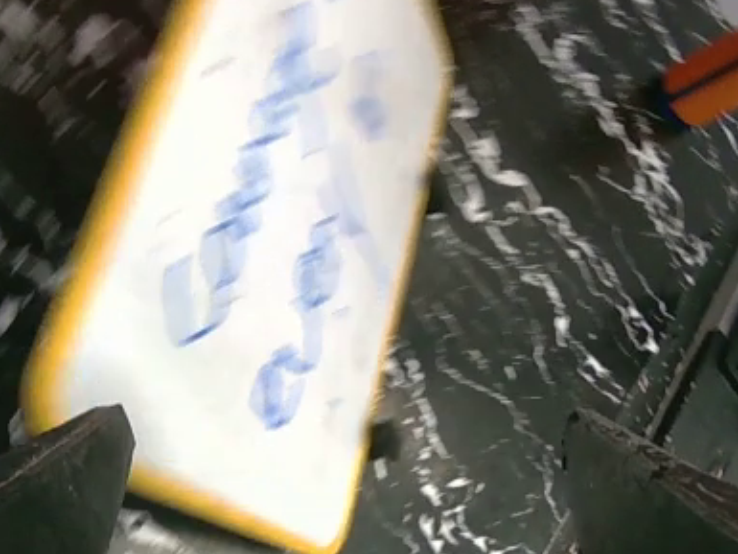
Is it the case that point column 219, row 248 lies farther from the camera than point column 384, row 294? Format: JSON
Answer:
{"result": false}
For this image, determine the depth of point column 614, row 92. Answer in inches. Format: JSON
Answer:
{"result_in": 24.4}
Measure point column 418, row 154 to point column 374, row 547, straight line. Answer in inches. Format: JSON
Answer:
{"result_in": 8.6}
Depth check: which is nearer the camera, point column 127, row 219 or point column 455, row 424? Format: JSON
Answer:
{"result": "point column 127, row 219"}
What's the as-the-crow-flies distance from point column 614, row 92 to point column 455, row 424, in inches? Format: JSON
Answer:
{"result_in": 13.1}
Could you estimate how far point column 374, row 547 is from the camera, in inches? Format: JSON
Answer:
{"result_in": 15.2}
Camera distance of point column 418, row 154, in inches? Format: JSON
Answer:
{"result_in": 17.0}
